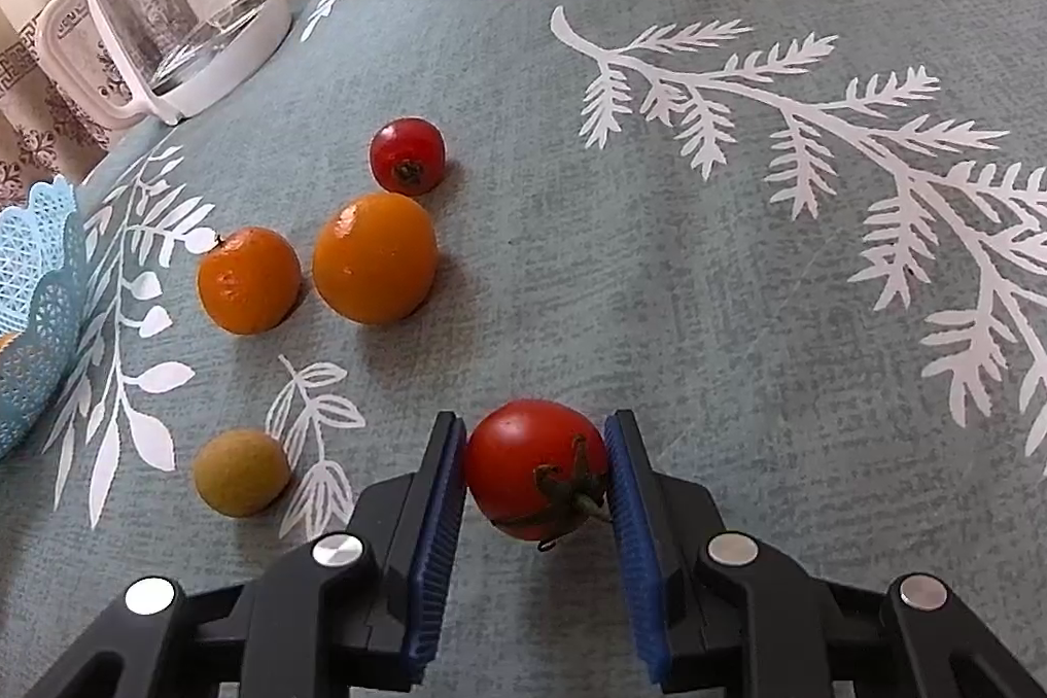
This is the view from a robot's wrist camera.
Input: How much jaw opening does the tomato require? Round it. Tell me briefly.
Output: 0.03m wide.
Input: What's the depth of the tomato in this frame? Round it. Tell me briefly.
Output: That's 0.11m.
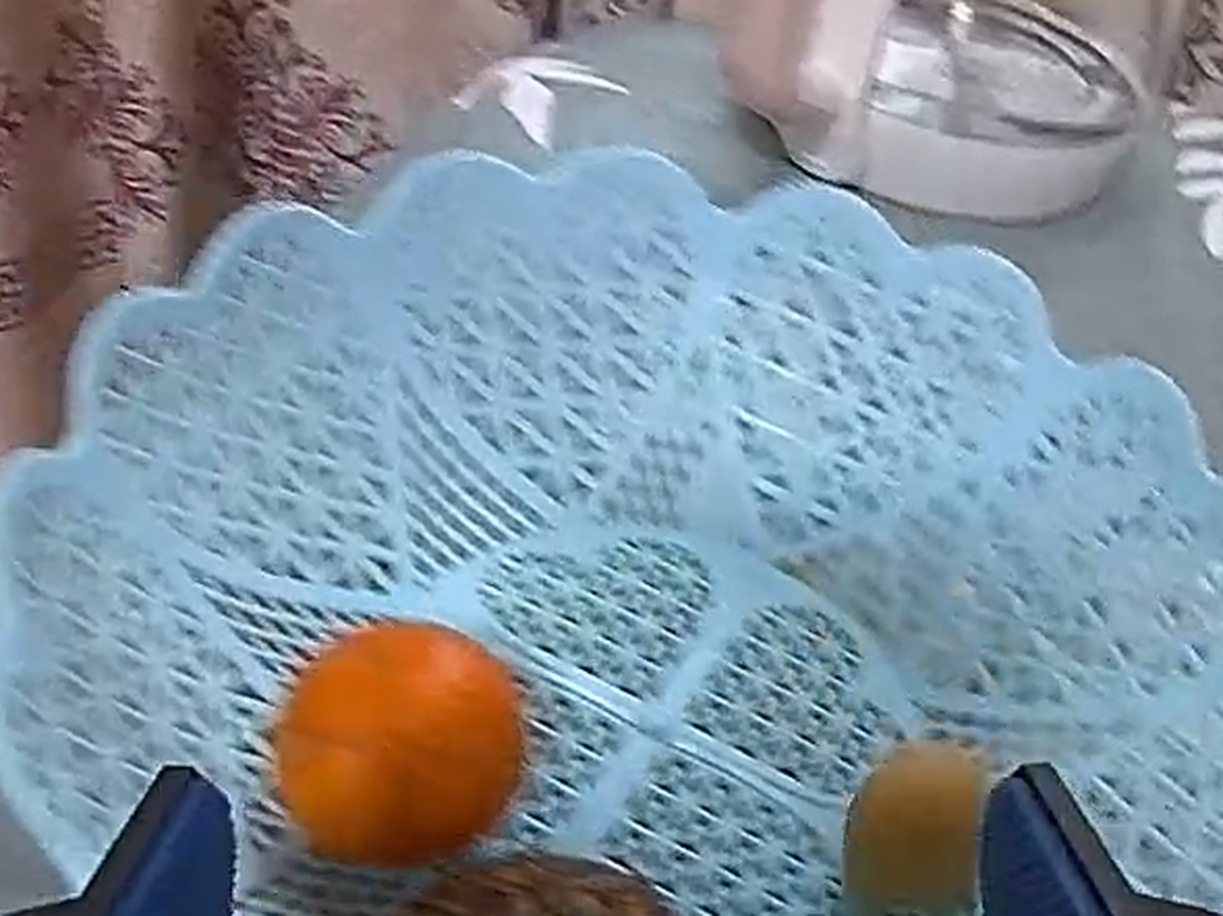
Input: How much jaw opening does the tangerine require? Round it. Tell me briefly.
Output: 0.04m wide.
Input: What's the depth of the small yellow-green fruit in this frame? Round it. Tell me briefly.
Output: That's 0.19m.
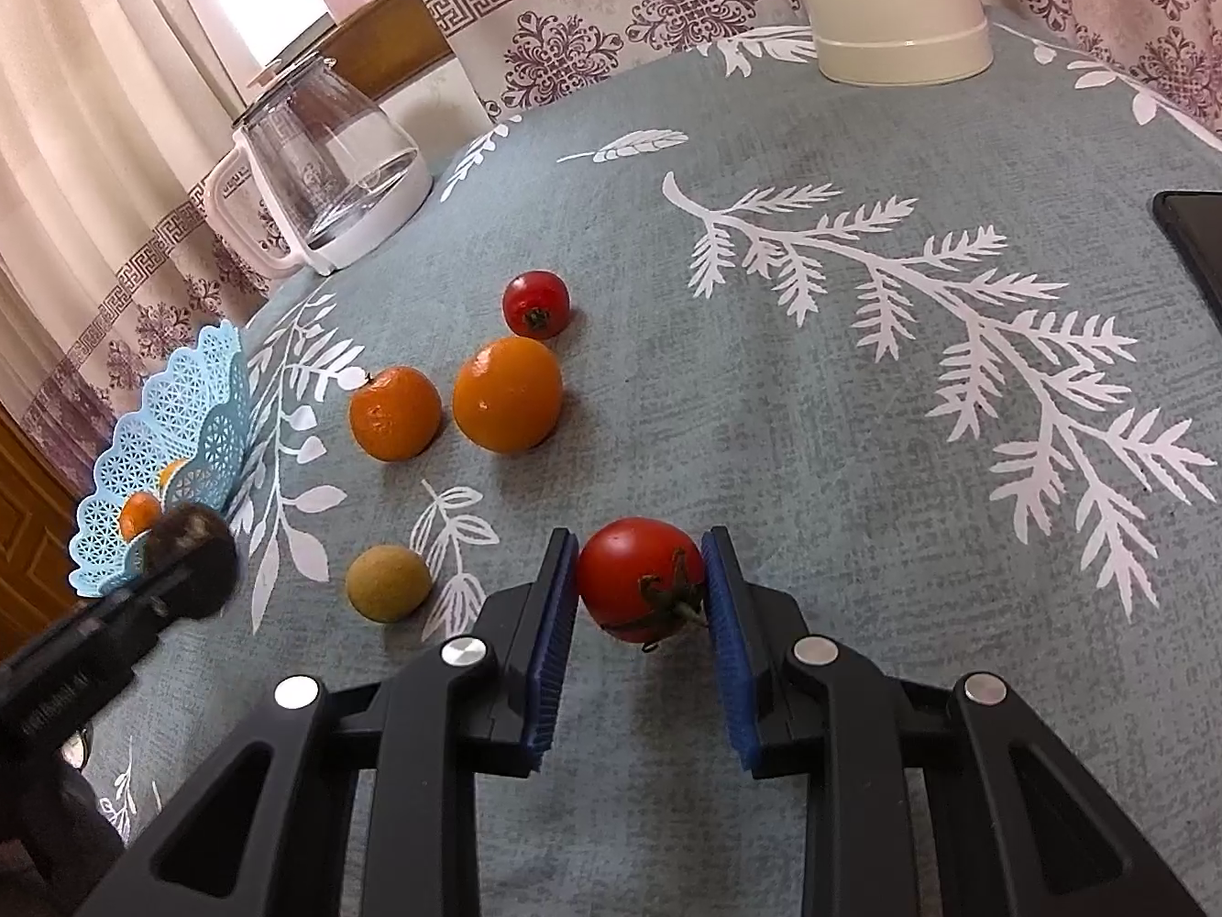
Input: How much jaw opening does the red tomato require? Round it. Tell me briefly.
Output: 0.03m wide.
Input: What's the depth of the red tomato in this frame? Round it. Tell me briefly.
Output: That's 0.11m.
